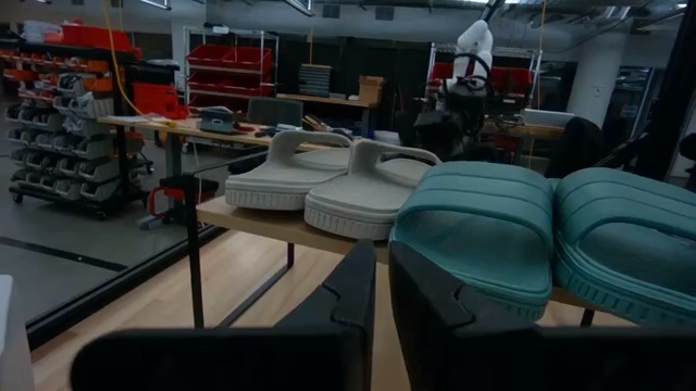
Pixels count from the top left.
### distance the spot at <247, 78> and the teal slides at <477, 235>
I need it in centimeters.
495 centimeters

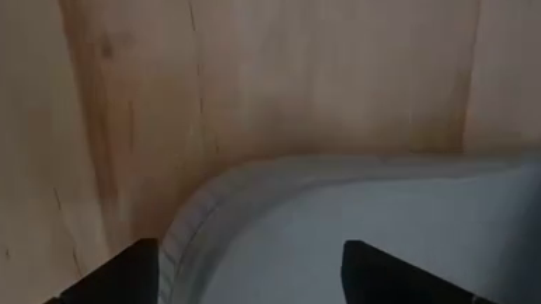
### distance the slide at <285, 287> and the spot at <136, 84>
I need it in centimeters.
8 centimeters

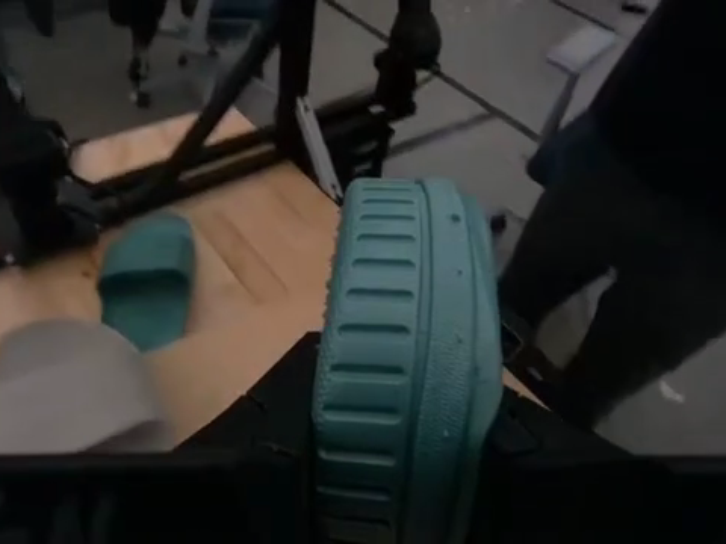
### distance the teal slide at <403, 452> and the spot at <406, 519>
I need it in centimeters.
1 centimeter

